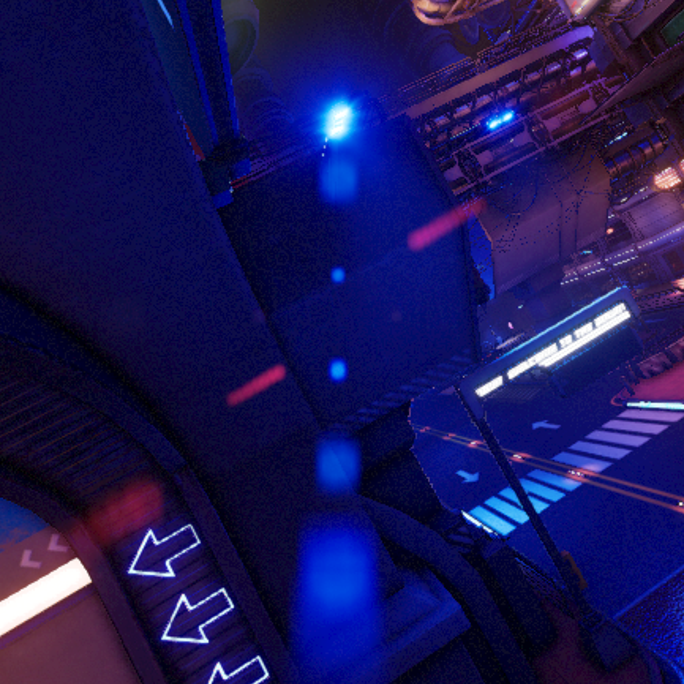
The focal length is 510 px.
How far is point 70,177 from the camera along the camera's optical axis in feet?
14.9

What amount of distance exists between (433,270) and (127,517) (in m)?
8.28

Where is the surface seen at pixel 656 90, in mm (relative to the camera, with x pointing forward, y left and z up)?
(20586, -13059, 10490)

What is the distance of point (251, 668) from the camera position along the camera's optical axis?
10.1 meters

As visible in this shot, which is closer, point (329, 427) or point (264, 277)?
point (264, 277)

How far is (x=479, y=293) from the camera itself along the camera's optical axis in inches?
548

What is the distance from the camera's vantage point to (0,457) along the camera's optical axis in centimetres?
793

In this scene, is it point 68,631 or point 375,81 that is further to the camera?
point 375,81

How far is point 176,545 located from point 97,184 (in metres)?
7.67

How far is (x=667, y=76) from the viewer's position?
63.5 ft

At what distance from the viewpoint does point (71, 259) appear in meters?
5.89

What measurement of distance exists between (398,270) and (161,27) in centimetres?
691

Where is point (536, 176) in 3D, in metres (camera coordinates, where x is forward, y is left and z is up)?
(30.67, -11.93, 10.27)

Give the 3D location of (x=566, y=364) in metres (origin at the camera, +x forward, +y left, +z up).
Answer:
(12.79, -5.63, -0.52)

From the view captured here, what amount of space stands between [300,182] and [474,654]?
1168 centimetres

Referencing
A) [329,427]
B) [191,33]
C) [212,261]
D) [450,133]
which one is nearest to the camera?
[191,33]

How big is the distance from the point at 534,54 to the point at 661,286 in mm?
29849

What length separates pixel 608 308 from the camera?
1311 centimetres

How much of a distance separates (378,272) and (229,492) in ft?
18.1

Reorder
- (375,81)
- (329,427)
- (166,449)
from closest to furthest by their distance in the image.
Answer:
(166,449) < (329,427) < (375,81)

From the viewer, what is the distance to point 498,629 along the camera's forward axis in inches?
483

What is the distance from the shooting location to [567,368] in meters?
12.8

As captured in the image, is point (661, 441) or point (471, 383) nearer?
point (471, 383)
